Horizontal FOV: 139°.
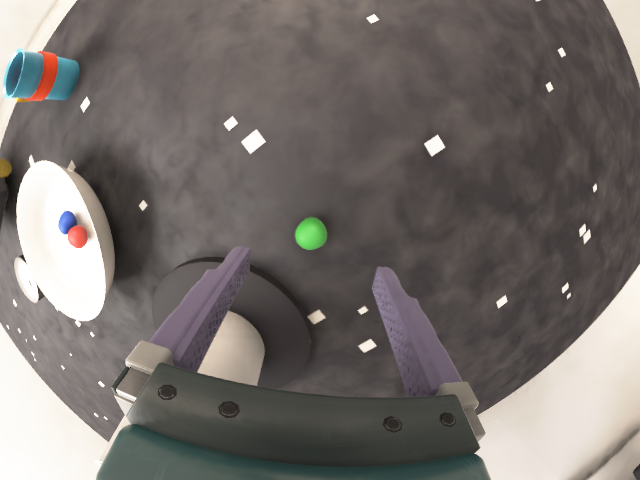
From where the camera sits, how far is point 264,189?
22.5 cm

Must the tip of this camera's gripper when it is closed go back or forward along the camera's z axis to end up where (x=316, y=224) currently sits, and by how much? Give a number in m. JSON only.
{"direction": "forward", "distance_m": 0.047}

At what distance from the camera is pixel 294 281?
0.254m

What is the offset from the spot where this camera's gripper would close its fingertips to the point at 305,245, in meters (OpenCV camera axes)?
(-0.007, -0.014, 0.050)

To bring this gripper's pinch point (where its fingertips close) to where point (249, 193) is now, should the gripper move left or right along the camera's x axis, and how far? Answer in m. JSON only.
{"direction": "left", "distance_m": 0.058}

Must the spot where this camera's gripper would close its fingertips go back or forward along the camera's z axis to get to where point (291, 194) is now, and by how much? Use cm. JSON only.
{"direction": "forward", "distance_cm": 5.9}

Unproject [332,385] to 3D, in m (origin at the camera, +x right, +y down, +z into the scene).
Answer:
(0.016, 0.186, 0.303)

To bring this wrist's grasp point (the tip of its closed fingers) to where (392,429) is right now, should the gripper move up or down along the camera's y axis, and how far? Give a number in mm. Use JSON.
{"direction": "down", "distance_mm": 24}

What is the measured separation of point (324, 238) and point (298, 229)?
0.023 meters

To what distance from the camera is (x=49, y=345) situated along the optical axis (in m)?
0.319

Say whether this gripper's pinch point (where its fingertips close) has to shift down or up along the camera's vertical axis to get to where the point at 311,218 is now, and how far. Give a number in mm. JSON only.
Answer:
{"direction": "up", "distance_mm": 37}

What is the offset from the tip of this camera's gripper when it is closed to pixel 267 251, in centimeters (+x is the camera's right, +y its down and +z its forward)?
(-4.5, -0.8, 7.6)

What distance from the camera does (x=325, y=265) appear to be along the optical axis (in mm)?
248

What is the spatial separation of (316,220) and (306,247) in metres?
0.024

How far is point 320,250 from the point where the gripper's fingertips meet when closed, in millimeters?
77

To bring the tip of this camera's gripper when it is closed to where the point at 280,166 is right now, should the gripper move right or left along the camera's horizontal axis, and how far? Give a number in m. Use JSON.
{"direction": "left", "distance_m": 0.029}

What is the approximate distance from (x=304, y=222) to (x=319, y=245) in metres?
0.023

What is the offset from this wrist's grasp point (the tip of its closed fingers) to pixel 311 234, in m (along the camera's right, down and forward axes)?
(-0.002, -0.023, 0.045)

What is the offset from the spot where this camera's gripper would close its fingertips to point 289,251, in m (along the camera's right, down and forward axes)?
(-0.024, -0.008, 0.076)

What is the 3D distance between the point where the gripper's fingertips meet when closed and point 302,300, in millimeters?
103
